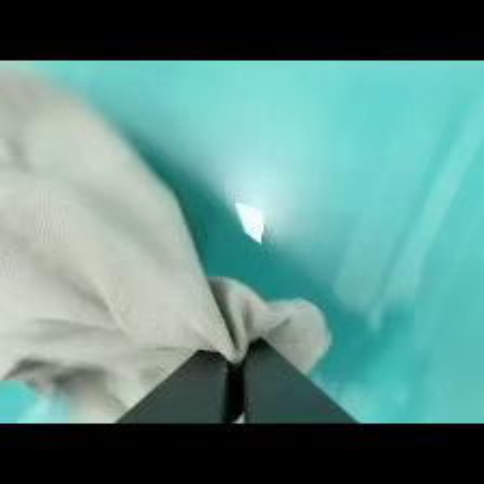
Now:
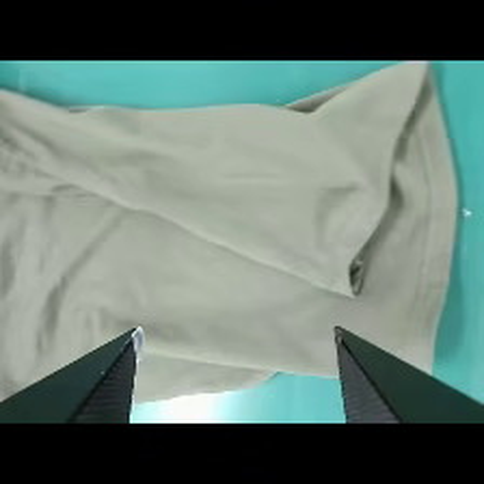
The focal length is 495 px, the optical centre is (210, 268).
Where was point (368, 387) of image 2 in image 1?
on the gripper
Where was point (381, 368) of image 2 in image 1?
on the gripper
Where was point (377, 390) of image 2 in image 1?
on the gripper
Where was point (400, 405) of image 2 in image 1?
on the gripper
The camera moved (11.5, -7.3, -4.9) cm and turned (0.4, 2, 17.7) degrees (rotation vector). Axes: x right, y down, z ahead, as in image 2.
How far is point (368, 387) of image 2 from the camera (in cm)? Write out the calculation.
Same point in image 1: it moves with the camera, so can't triangulate
Depth by eye ~ 14.4 cm
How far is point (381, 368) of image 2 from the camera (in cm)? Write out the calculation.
Same point in image 1: it moves with the camera, so can't triangulate
Depth by eye ~ 14.0 cm
